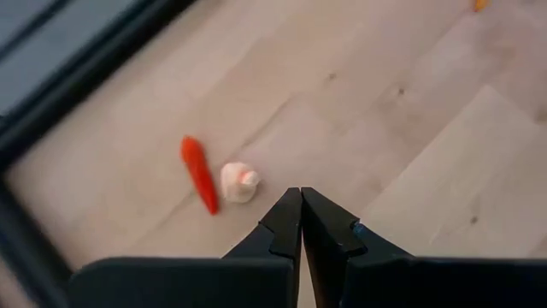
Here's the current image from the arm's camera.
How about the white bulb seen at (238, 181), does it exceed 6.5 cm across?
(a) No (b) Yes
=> (a) No
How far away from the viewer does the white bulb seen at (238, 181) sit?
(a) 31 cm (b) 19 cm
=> (b) 19 cm
